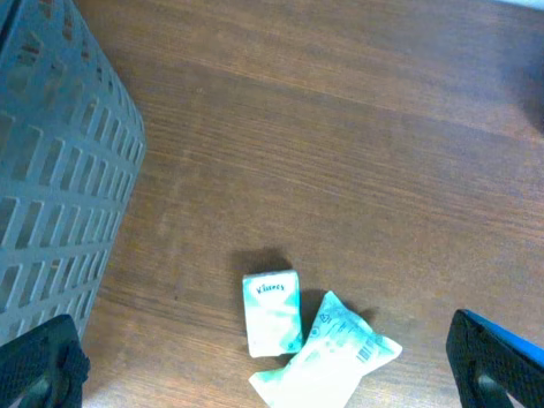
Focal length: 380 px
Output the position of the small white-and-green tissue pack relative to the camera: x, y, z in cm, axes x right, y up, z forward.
(0.8, -10.5, 34.9)
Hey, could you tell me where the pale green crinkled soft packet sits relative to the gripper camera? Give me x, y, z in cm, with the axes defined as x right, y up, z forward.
(6.0, -14.6, 35.1)
